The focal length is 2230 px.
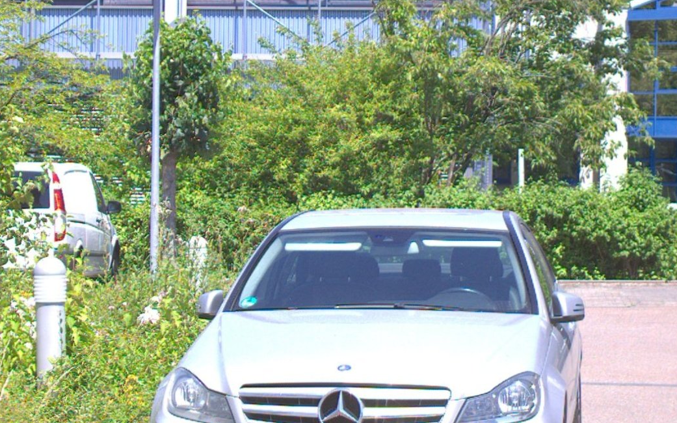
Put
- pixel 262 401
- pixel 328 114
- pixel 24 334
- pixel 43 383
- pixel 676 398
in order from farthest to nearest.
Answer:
1. pixel 328 114
2. pixel 676 398
3. pixel 24 334
4. pixel 43 383
5. pixel 262 401

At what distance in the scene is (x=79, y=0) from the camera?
46.5 meters

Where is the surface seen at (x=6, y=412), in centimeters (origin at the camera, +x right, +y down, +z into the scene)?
(-152, 92, 1020)

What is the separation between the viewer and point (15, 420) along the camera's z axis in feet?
32.8

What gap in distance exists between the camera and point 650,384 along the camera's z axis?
18100 mm

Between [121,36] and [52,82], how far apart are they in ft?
4.97

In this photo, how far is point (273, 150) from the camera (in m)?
35.6

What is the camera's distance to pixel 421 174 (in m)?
35.3

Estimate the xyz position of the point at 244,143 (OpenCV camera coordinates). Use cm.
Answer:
(-152, -109, 3598)

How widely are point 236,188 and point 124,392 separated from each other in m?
25.3

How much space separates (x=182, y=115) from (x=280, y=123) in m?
4.40

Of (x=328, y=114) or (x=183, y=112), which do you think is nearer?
(x=183, y=112)

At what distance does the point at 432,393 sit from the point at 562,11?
2859 centimetres

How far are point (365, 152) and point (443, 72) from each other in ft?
5.75

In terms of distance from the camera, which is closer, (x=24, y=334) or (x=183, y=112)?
(x=24, y=334)

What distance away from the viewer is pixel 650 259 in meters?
34.0

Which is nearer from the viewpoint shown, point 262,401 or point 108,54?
point 262,401

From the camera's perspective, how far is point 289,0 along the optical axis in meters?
46.0

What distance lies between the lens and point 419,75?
3587 cm

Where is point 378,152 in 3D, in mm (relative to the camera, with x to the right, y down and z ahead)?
(632, -911, 34780)

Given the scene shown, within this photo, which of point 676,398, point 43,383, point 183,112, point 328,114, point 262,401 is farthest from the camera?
point 328,114

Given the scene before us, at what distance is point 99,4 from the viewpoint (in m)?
46.4

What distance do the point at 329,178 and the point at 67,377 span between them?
24000 mm
